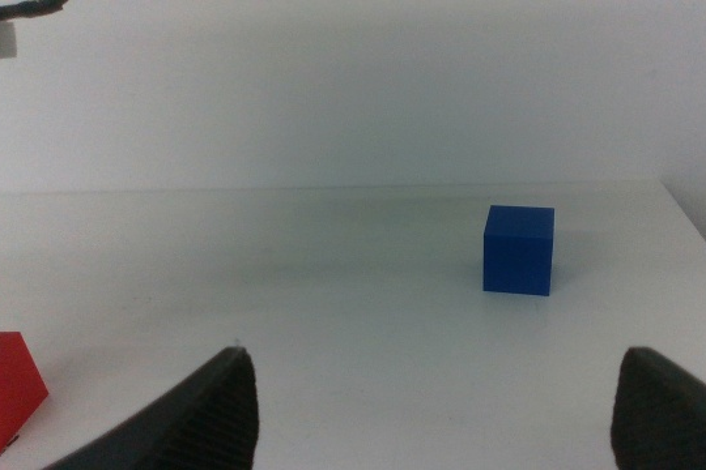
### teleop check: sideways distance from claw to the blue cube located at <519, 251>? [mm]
right by 76

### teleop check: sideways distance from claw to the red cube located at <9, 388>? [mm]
left by 233

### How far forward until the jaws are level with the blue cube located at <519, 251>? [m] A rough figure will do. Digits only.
0.30

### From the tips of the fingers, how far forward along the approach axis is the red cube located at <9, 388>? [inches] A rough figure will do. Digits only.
7

